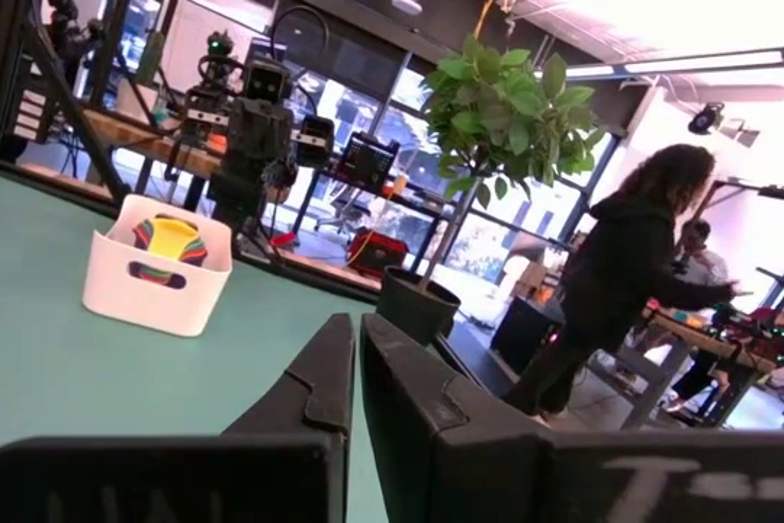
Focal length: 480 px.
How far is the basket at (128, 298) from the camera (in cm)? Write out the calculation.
Real size: about 12.8 cm
Edges: (92, 247), (224, 283)
Size in pixels = sqrt((224 - 92)^2 + (283 - 247)^2) = 137 px
Depth = focal length * real size / size in pixels = 480 * 12.8 / 137 = 44.8 cm
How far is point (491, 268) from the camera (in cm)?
409.5
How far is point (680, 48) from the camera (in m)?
3.687
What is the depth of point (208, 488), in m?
0.035
